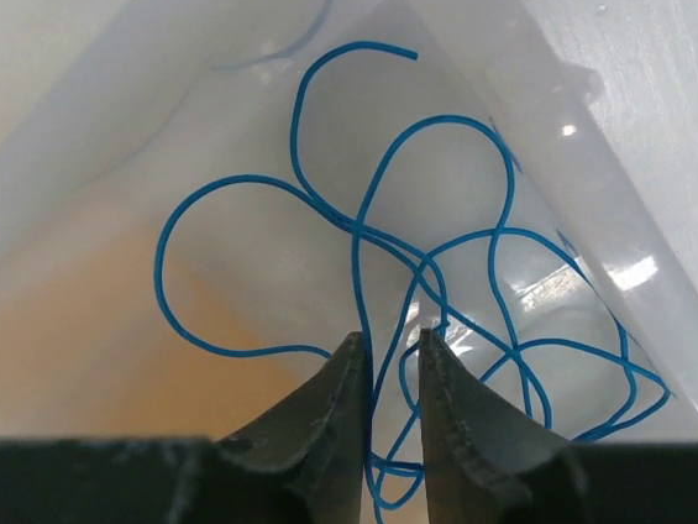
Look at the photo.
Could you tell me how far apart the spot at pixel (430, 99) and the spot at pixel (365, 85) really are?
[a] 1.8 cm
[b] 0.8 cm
[a]
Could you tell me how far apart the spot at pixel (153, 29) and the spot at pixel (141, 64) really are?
1.0 cm
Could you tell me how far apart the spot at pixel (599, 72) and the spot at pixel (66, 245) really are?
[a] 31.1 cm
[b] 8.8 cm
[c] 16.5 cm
[c]
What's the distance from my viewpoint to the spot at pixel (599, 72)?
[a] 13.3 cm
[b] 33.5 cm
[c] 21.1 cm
[a]
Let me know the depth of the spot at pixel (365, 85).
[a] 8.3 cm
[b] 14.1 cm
[b]
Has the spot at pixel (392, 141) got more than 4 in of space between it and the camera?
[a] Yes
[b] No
[a]
